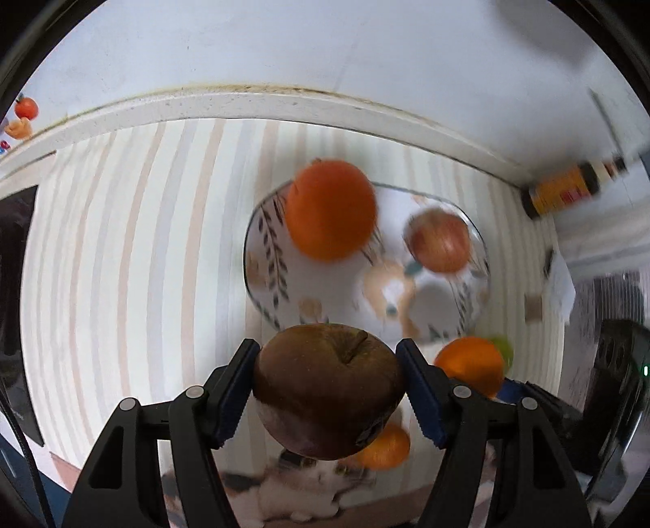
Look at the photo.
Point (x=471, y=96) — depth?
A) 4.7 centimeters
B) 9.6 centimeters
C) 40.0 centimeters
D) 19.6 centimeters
D) 19.6 centimeters

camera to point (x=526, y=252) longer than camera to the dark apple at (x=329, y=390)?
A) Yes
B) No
A) Yes

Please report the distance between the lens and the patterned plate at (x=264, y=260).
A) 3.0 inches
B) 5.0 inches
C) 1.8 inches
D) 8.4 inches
D) 8.4 inches

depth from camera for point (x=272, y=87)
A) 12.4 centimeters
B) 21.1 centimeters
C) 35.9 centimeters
B) 21.1 centimeters

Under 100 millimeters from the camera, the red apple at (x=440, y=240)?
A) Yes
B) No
B) No

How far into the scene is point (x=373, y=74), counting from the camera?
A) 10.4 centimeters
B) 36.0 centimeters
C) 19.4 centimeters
C) 19.4 centimeters

